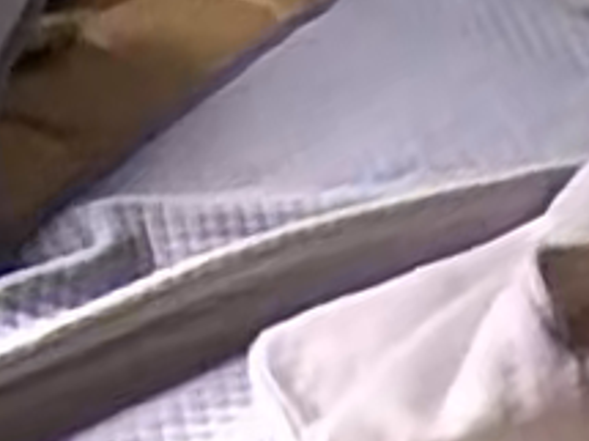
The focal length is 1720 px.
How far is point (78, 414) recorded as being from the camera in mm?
917

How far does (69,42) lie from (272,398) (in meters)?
0.48

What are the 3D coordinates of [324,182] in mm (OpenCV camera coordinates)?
(20, -25, 1119)

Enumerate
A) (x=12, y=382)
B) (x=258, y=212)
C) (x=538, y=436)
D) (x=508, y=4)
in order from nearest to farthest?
(x=538, y=436) < (x=12, y=382) < (x=258, y=212) < (x=508, y=4)

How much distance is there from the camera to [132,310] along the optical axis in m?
0.91

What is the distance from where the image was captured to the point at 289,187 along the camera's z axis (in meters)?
1.10

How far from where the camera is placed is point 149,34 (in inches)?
54.91

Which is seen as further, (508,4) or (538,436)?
(508,4)

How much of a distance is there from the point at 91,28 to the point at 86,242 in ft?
1.16

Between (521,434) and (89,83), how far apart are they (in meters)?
0.64

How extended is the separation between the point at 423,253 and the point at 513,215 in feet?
0.22

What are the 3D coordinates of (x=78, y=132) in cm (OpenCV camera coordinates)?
(-16.0, -6.5, 129.8)

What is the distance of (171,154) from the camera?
1.10 m

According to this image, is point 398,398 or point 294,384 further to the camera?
point 294,384

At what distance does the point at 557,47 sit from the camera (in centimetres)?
126.2

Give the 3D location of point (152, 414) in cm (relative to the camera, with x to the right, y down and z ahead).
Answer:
(-7.3, 10.1, 89.4)

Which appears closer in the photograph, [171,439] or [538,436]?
[538,436]

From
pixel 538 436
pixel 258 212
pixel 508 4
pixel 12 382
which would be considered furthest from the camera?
pixel 508 4

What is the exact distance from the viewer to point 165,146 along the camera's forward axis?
3.642 feet

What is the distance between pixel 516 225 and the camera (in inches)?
40.37

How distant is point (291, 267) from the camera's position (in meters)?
0.96

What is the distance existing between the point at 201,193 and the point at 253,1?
492mm

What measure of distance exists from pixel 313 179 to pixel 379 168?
0.05 meters
